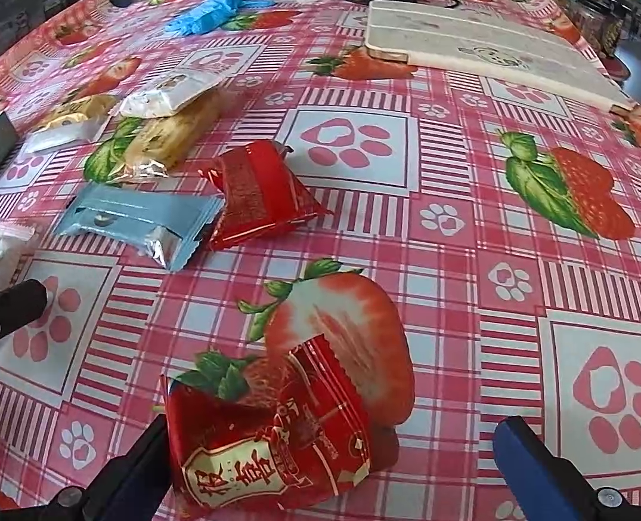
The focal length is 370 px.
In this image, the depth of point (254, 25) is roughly 332 millimeters.
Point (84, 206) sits 159 millimeters from the camera.
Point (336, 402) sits 94 millimeters from the camera.
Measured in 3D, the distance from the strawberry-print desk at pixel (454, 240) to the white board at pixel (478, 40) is 254 millimeters.
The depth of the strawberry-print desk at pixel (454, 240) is 148 millimeters.
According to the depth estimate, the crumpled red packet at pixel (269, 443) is 80 millimeters from the camera.
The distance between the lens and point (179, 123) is 188 millimeters.
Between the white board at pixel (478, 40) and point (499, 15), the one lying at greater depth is point (499, 15).
